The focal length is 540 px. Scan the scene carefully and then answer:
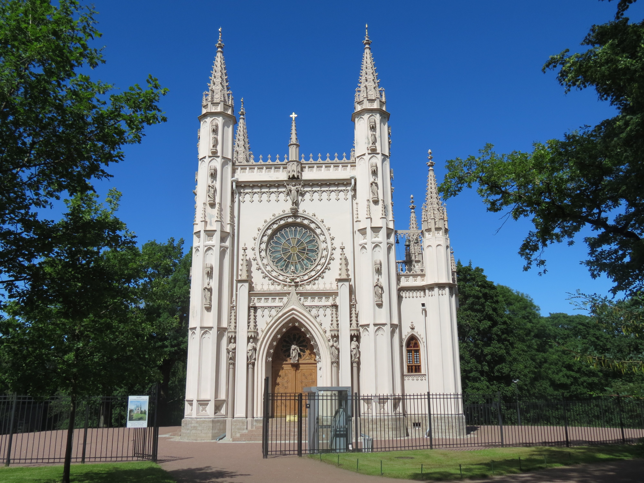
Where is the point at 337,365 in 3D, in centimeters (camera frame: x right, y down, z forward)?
(80, 648, 2814)

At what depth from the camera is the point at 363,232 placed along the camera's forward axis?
99.0 feet

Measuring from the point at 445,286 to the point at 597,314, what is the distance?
17.5 metres

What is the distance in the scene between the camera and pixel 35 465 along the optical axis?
1722 cm

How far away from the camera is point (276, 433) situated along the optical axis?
20562mm

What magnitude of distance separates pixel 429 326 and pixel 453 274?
3692 mm

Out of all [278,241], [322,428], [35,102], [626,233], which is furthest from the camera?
[278,241]

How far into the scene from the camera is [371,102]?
32.0 meters

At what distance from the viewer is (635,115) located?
478 inches

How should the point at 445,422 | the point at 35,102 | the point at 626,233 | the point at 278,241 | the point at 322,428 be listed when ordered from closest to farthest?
1. the point at 35,102
2. the point at 626,233
3. the point at 322,428
4. the point at 445,422
5. the point at 278,241

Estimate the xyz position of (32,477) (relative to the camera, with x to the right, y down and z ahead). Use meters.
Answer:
(-7.83, 6.37, 14.51)

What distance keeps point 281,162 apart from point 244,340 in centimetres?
1090

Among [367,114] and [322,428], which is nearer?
[322,428]

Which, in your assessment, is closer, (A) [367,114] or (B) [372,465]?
(B) [372,465]

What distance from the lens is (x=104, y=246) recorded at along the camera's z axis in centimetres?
1391

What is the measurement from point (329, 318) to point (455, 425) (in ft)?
27.7

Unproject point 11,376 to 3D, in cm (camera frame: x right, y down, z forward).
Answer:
(-784, 340, 1354)

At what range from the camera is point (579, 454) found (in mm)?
18125

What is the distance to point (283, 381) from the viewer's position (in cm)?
2927

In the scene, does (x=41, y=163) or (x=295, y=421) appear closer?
(x=41, y=163)

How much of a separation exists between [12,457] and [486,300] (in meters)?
32.1

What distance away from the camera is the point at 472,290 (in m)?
40.3

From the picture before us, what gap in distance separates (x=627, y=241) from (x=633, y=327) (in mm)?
4011
